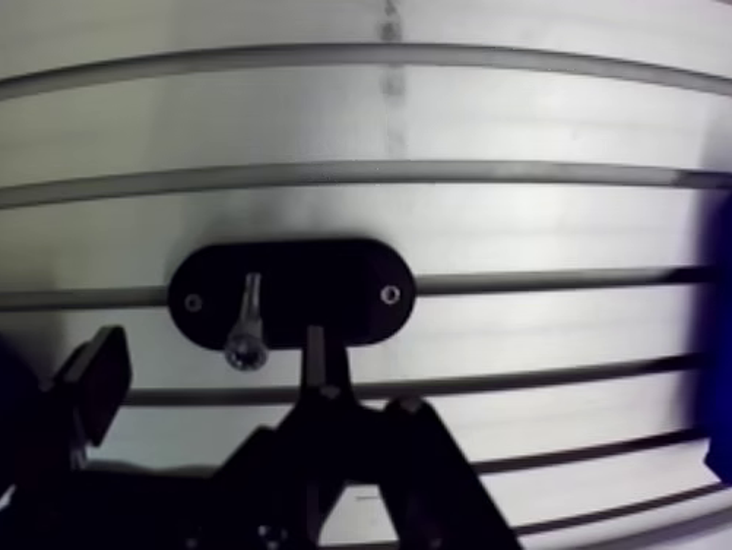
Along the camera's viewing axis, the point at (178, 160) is 21.9 cm out.
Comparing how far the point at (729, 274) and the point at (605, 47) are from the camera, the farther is the point at (729, 274).
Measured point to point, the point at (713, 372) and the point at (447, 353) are 16.5 cm apart.
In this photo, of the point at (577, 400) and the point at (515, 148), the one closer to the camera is the point at (515, 148).
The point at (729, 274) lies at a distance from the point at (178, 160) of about 28.3 cm.
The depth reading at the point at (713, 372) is 27.3 cm.
